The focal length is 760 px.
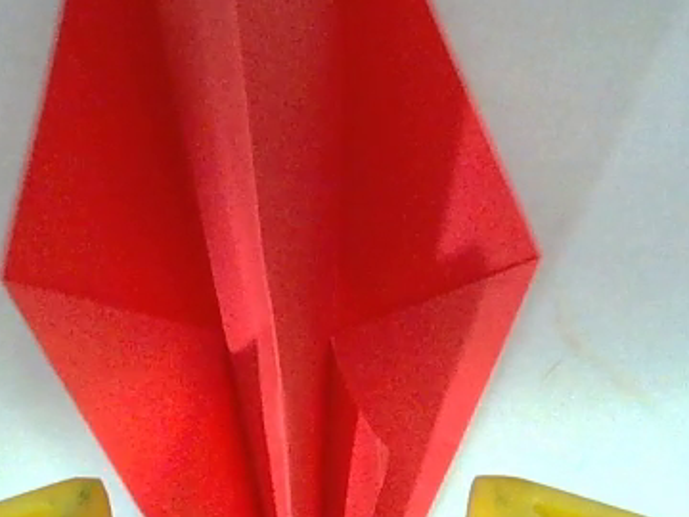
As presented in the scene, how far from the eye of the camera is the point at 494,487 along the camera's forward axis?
8.9 centimetres

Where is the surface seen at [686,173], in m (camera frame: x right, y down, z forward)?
(0.081, -0.020, 0.186)

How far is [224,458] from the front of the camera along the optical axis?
0.142 m

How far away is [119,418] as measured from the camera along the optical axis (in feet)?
0.452

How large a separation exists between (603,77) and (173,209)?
107mm

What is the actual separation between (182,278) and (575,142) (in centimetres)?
9.8

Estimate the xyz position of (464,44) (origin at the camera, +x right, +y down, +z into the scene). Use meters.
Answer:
(0.028, -0.050, 0.178)

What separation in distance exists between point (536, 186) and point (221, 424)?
3.63 inches

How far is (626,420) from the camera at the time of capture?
186 millimetres

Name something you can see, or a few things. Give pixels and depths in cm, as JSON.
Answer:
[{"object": "paper plane", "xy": [276, 240], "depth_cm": 14.3}]

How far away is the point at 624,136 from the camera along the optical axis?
0.183 meters

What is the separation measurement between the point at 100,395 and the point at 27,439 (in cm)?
4.4

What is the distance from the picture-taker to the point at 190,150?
149 millimetres

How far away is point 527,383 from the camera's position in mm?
183

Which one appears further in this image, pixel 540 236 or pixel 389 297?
pixel 540 236

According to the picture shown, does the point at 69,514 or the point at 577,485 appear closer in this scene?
the point at 69,514

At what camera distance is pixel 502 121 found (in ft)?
0.589

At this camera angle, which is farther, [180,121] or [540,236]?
[540,236]
